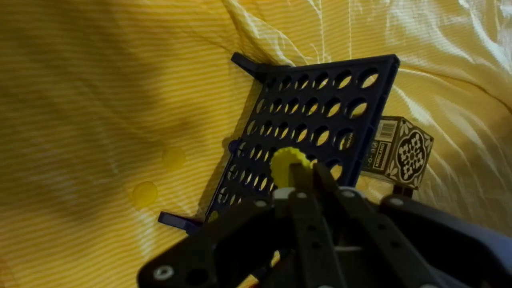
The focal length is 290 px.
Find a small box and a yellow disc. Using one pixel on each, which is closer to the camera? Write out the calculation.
Small box: at (401, 146), depth ≈ 54.4 cm
Yellow disc: at (145, 194), depth ≈ 39.8 cm
Comparison: 39.8 < 54.4
Closer to the camera: yellow disc
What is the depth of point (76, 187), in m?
0.350
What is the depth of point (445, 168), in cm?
88.0
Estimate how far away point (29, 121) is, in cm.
31.9
